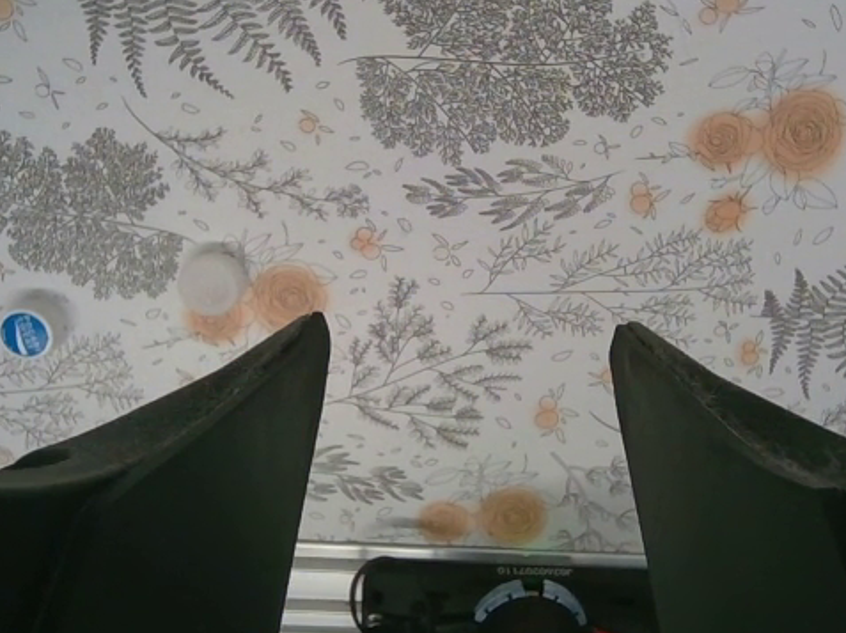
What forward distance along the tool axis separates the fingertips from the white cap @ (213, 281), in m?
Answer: 0.140
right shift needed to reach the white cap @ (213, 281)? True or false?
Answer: false
